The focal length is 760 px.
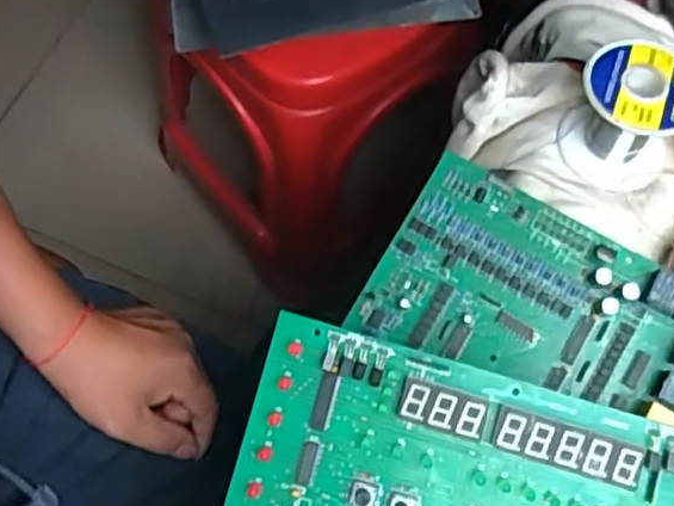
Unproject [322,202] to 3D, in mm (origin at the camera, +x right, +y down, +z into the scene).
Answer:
(-22, -81, 1189)

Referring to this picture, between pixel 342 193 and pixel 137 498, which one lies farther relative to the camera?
pixel 342 193

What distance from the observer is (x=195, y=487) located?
0.574 m

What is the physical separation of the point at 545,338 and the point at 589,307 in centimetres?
2.9

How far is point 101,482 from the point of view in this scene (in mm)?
551

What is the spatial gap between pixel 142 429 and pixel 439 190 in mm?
258

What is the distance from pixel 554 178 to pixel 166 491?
35.1 centimetres

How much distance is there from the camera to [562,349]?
39.7 centimetres

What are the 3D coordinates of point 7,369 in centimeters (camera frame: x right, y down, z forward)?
(-22.0, 7.7, 52.2)

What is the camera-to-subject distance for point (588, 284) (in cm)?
40.0

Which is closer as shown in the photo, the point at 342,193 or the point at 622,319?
the point at 622,319

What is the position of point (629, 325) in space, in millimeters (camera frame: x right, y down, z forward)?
(152, 37, 393)

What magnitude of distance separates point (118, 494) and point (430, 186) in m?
0.324

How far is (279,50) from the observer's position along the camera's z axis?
0.705m

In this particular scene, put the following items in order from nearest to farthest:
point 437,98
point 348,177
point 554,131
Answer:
point 554,131 → point 437,98 → point 348,177

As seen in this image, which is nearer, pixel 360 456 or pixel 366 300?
pixel 360 456

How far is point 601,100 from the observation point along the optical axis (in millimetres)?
405

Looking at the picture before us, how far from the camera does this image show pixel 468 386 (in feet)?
1.154

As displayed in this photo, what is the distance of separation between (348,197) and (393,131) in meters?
0.138

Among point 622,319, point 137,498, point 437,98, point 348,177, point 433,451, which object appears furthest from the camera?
point 348,177

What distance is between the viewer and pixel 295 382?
0.360 meters

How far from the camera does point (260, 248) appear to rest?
1.042m

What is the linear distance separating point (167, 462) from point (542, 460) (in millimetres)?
317
